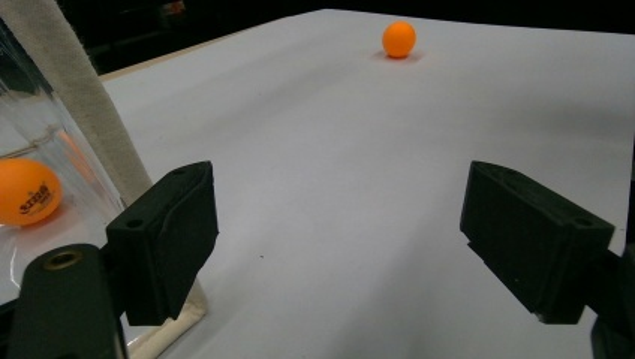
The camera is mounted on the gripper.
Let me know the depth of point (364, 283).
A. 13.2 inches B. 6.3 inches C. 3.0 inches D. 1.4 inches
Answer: B
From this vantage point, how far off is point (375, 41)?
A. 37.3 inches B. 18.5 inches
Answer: B
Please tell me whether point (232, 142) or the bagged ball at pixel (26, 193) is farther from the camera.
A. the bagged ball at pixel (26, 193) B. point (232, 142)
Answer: B
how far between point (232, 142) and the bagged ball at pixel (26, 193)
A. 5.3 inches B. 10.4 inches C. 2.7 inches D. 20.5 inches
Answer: A
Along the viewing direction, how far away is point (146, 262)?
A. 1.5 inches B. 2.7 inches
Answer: B
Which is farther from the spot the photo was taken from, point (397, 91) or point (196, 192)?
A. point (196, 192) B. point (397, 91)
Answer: B
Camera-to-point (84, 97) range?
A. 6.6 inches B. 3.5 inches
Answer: B
